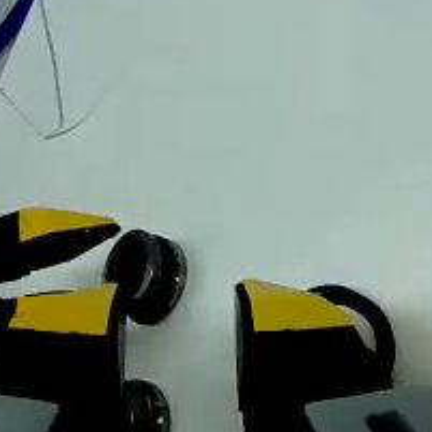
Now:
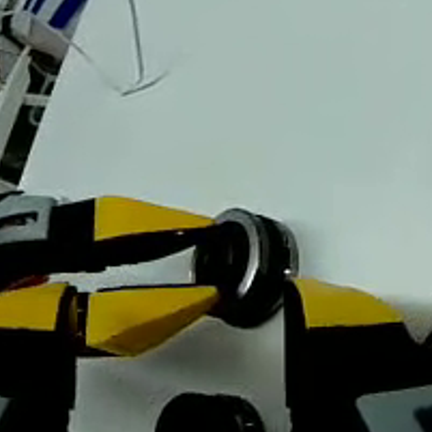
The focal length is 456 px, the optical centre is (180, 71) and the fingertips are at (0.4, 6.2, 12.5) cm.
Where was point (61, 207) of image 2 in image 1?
out of view
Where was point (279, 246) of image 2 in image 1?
[171, 259]
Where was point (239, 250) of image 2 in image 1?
[138, 262]
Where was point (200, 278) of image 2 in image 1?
[113, 285]
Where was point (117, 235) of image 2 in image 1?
[40, 235]
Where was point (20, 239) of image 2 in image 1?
out of view
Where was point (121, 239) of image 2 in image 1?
[44, 239]
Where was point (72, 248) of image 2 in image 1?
[2, 255]
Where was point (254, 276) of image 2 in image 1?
[149, 282]
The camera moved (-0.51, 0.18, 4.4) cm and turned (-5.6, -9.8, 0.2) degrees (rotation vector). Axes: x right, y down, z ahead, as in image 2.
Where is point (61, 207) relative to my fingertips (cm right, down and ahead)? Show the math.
In image 1: out of view, so can't triangulate
Estimated depth ~ 18.2 cm
Right of the camera ~ -5.0 cm
Down from the camera ~ 5.7 cm
From the fingertips = (right, down, depth) - fingertips = (-5.0, 5.7, 18.2) - (0.4, 6.2, 12.5) = (-5.4, -0.5, 5.7) cm
Is that point where the fingertips would close? no
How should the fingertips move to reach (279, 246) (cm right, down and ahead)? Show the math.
In image 1: (171, 259)
Lens distortion: large, but it mostly cancels out here
Corrected for the turn = (171, 259) rotated by (5.6, 9.8, -0.2) degrees = (249, 210)
Disparity in y = 210 - 246 = -36 px
Pixels from centre = 210 - 71 = 139 px
Depth = (focal length * move down - pixels from centre * move ahead) / disparity = (456 * 0.18 - 139 * 4.4) / (-36) = (82.08 - 611.6) / (-36) = -529.52 / (-36) = 14.7 cm
Right of the camera ~ 3.4 cm
Down from the camera ~ 6.1 cm
From the fingertips = (right, down, depth) - fingertips = (3.4, 6.1, 14.7) - (0.4, 6.2, 12.5) = (3.0, -0.1, 2.2) cm
Is that point where the fingertips would close? no
